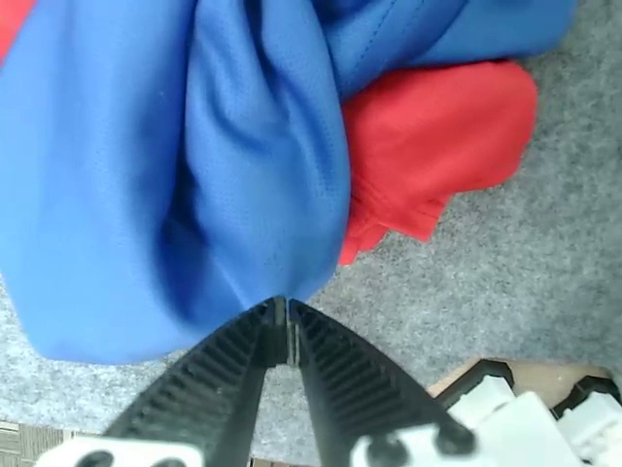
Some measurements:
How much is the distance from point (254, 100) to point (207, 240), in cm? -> 4.3
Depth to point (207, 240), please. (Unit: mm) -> 130
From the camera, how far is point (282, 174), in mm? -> 123
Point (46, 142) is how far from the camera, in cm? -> 12.0
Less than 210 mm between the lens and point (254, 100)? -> Yes
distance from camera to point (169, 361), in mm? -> 220
